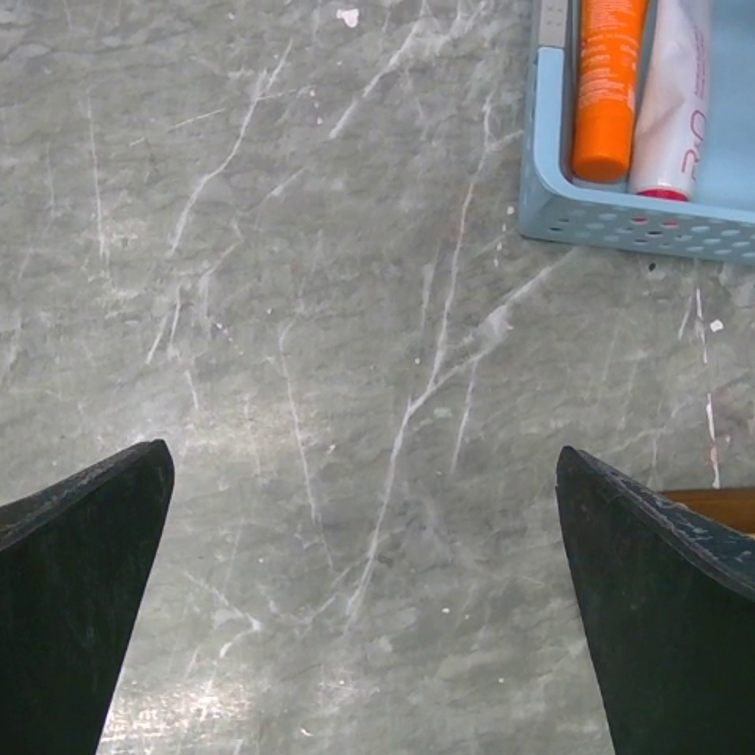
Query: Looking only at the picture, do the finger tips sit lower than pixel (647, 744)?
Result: no
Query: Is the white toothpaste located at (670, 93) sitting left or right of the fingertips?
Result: right
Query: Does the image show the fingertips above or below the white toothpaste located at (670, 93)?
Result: below
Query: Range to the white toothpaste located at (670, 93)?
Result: roughly 34.2 cm
